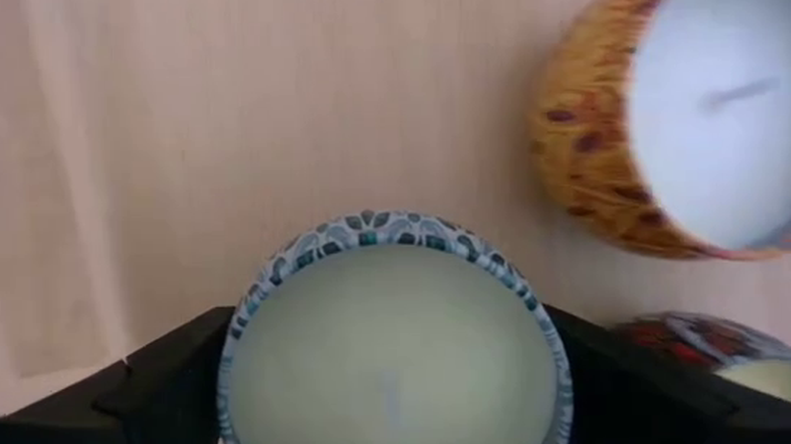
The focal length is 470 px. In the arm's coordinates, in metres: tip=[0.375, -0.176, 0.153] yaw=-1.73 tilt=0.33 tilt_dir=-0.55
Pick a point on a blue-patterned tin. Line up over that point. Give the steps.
Blue-patterned tin: pixel (394, 366)
Spot straight below the gripper: (376, 318)
Gap right in the image ≈ -0.004 m
Gap up in the image ≈ -0.002 m
Image right, in the arm's axes = (cos(yaw), sin(yaw)) = (cos(-1.73), sin(-1.73)) = (-0.159, -0.987)
Image up, in the arm's axes = (-sin(yaw), cos(yaw)) = (0.987, -0.159)
Move = gap right × image right + gap up × image up = -0.004 × (-0.159, -0.987) + (-0.002) × (0.987, -0.159) = (-0.001, 0.004) m
Target = tip + move = (0.375, -0.176) + (-0.001, 0.004) = (0.374, -0.172) m
Length of the move = √((-0.001)² + 0.004²) = 0.004 m
Already lined up (within 0.02 m)? 0.004 < 0.02, so yes
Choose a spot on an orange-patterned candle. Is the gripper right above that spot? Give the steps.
Orange-patterned candle: pixel (669, 114)
Spot straight below the gripper: (376, 318)
Gap right in the image ≈ 0.050 m
Gap up in the image ≈ 0.042 m
Image right, in the arm's axes = (cos(yaw), sin(yaw)) = (cos(-1.73), sin(-1.73)) = (-0.159, -0.987)
Image up, in the arm's axes = (-sin(yaw), cos(yaw)) = (0.987, -0.159)
Move = gap right × image right + gap up × image up = 0.050 × (-0.159, -0.987) + 0.042 × (0.987, -0.159) = (0.034, -0.056) m
Target = tip + move = (0.375, -0.176) + (0.034, -0.056) = (0.409, -0.232) m
Length of the move = √(0.034² + (-0.056)²) = 0.066 m
Lined up (within 0.02 m)? 0.066 ≥ 0.02, so no
